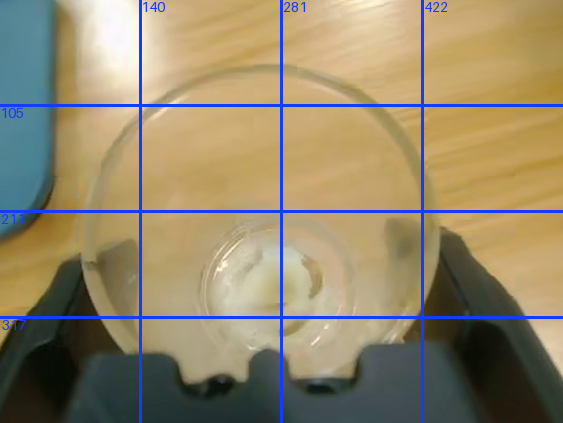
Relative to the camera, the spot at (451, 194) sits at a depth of 18.9 cm.
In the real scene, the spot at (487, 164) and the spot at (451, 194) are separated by 2.1 cm, point to point.
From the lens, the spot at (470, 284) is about 8.8 cm away.
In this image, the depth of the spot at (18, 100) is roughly 22.5 cm.
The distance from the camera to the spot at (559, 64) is 20.5 cm.
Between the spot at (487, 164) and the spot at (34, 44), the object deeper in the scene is the spot at (34, 44).
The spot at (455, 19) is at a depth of 21.8 cm.
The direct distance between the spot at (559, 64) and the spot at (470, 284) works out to 17.0 cm.
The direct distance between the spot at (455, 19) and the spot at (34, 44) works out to 22.6 cm.
